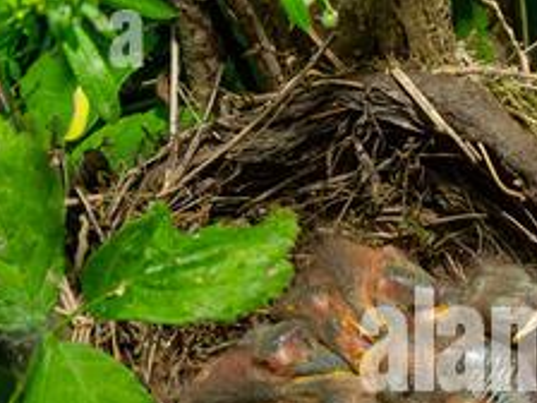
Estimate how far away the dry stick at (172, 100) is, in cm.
59.3
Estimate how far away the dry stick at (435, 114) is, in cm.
58.5
